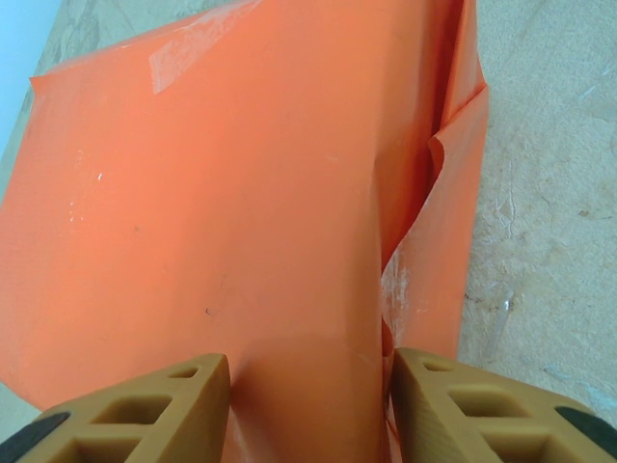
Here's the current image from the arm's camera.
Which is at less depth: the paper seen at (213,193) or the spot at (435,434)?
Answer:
spot at (435,434)
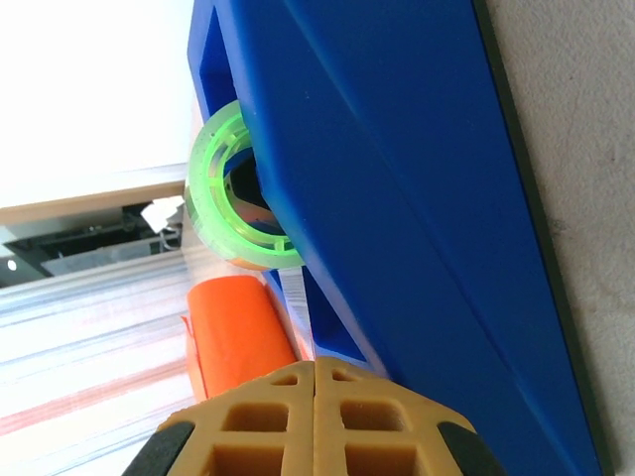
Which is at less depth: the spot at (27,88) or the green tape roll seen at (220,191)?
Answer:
green tape roll seen at (220,191)
